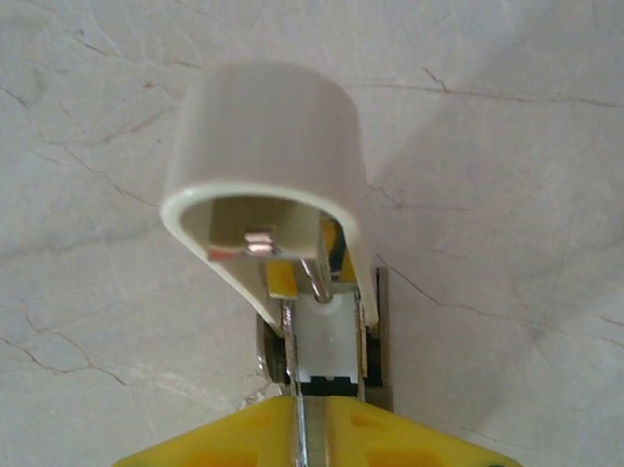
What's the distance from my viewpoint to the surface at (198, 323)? 12.1 centimetres.
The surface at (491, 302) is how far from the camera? 10.9 centimetres.
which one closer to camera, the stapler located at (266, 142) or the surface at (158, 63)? The stapler located at (266, 142).
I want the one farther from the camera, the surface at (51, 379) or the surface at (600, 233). The surface at (51, 379).
